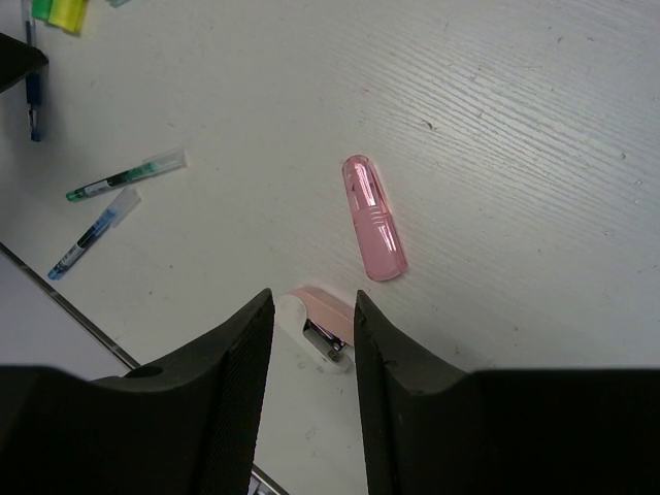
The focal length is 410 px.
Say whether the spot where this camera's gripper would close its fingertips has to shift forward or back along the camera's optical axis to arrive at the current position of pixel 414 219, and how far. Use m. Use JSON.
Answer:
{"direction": "forward", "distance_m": 0.117}

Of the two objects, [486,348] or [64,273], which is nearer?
[486,348]

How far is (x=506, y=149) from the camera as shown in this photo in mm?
243

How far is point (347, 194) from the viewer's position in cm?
28.3

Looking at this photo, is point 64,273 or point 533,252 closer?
point 533,252

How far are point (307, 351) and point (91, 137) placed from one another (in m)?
0.290

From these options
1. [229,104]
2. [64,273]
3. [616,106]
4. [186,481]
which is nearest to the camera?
[186,481]

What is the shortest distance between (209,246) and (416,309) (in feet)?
0.568

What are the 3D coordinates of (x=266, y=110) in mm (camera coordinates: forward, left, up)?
(302, 48, 107)

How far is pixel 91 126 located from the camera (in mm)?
373

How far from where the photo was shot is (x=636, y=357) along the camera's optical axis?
22.4cm

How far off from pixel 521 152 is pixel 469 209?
0.045 m

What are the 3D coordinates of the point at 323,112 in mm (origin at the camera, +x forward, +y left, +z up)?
(285, 5, 100)

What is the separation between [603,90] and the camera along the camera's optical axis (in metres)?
0.222

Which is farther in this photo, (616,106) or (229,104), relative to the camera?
(229,104)

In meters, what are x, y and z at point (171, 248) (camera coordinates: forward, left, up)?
(0.346, 0.136, 0.005)

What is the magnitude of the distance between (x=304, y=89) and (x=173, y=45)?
0.427ft

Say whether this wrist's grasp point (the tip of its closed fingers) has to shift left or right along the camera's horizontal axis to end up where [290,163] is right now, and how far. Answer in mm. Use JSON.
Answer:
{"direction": "left", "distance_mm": 23}

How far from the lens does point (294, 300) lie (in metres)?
0.276

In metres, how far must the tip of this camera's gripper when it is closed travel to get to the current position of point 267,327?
0.022

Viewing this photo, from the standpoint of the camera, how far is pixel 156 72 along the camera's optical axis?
340mm

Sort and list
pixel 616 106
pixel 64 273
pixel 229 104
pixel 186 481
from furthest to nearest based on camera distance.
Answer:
1. pixel 64 273
2. pixel 229 104
3. pixel 616 106
4. pixel 186 481

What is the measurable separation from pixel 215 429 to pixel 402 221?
8.50 inches

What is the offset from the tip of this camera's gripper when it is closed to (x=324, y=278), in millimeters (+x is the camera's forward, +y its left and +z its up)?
(145, -2, -2)

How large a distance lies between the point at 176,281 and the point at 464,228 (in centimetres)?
23.9

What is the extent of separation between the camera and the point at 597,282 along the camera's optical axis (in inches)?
9.02

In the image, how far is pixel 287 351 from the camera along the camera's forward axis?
1.019ft
